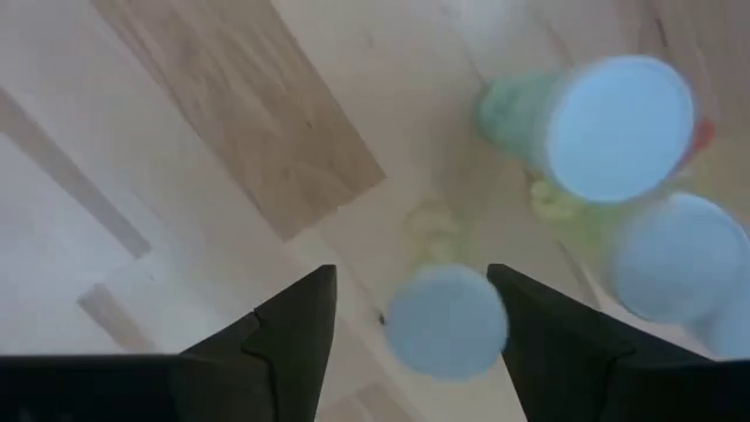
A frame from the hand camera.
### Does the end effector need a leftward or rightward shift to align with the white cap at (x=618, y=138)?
Right.

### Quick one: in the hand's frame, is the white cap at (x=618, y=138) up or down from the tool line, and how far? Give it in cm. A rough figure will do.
Up 4 cm.

